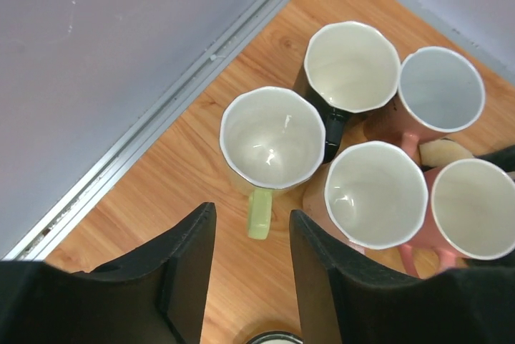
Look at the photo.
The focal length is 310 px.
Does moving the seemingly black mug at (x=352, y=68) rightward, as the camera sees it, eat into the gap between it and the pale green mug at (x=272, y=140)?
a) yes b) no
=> b
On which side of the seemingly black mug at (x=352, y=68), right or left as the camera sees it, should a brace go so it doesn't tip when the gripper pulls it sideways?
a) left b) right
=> a
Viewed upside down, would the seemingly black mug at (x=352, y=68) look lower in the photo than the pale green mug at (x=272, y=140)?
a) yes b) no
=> a
